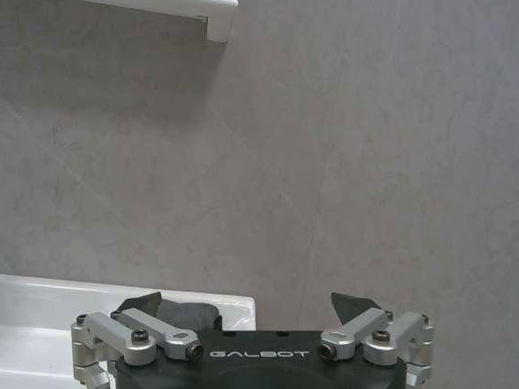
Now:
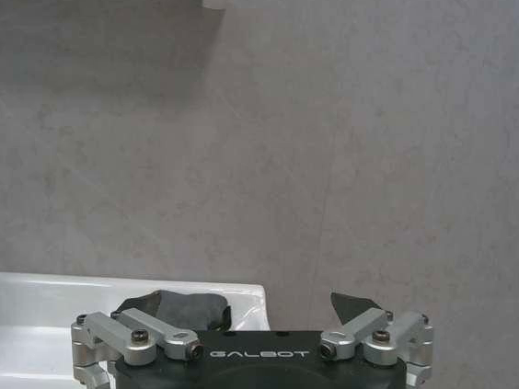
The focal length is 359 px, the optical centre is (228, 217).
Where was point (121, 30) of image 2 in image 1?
[132, 58]
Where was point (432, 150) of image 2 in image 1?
[417, 176]
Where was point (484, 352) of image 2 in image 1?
[465, 371]
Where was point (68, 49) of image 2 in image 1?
[83, 72]
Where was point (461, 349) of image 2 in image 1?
[443, 368]
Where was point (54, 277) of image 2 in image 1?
[58, 281]
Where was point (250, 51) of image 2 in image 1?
[249, 80]
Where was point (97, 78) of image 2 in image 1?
[107, 99]
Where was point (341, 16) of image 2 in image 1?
[334, 51]
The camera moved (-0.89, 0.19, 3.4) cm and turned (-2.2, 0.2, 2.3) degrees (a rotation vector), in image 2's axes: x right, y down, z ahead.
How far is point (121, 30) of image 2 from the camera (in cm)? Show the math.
Same point in image 1: (132, 58)
Lens distortion: small
Corrected for the turn = (132, 58) rotated by (2.2, -0.2, -2.3) degrees = (122, 45)
Disparity in y = 45 - 30 = 15 px
Pixels from centre = 45 - 217 = -172 px
Depth = (focal length * move down - pixels from centre * move ahead) / disparity = (359 * 0.19 - (-172) * 3.4) / 15 = (68.21 - (-584.8)) / 15 = 653.01 / 15 = 43.5 cm
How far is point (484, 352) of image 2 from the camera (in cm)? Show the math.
Same point in image 1: (465, 371)
Lens distortion: small
Corrected for the turn = (465, 371) rotated by (2.2, -0.2, -2.3) degrees = (465, 345)
Disparity in x = 465 - 484 = -19 px
Pixels from centre = 465 - 228 = 237 px
Depth = (focal length * move right - pixels from centre * move ahead) / disparity = (359 * (-0.89) - 237 * 3.4) / (-19) = (-319.51 - 805.8) / (-19) = -1125.31 / (-19) = 59.2 cm
